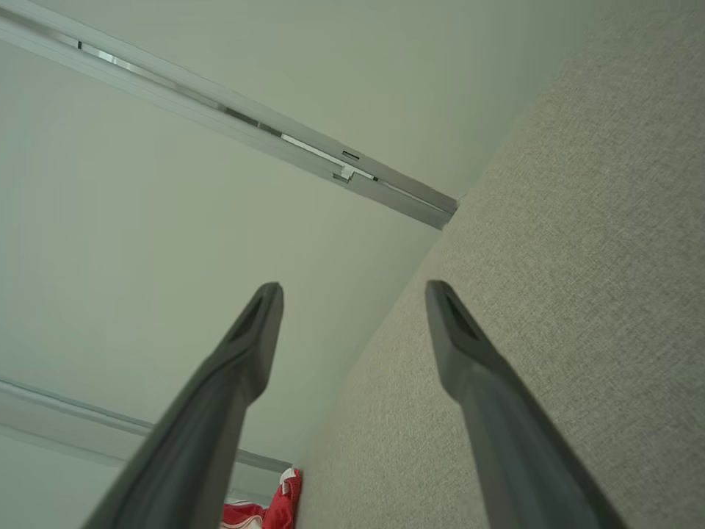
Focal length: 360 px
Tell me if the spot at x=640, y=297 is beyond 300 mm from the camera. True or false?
false
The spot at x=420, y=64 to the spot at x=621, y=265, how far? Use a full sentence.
distance from the spot at x=420, y=64 to the spot at x=621, y=265 is roughly 519 mm
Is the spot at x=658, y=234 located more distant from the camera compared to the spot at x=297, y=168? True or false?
false
